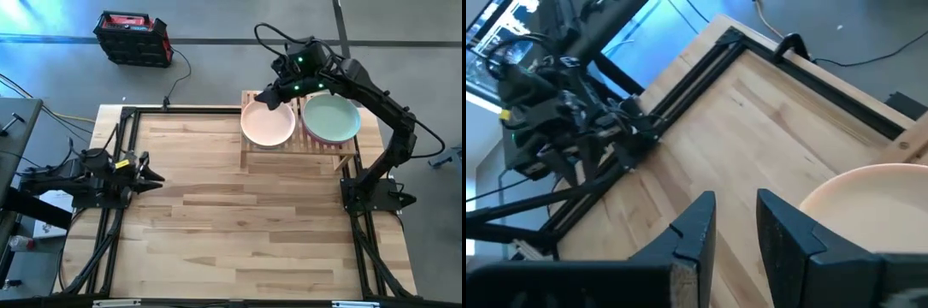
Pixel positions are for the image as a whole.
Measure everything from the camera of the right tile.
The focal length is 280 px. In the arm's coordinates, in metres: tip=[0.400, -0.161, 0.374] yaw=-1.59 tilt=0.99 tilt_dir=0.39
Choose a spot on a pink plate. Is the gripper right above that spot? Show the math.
Pink plate: at (892, 213)
Where the gripper would land: (852, 280)
Gap right in the picture ≈ 0.062 m
Gap up in the picture ≈ 0.038 m
Picture right, in the arm's axes = (cos(yaw), sin(yaw)) = (cos(-1.59), sin(-1.59)) = (-0.019, -1.000)
Picture up, in the arm's axes = (-sin(yaw), cos(yaw)) = (1.000, -0.019)
Move = gap right × picture right + gap up × picture up = 0.062 × (-0.019, -1.000) + 0.038 × (1.000, -0.019) = (0.037, -0.063) m
Goal = tip + move = (0.400, -0.161) + (0.037, -0.063) = (0.437, -0.224) m
Length of the move = √(0.037² + (-0.063)²) = 0.073 m
Lined up (within 0.02 m)? 0.073 ≥ 0.02, so no
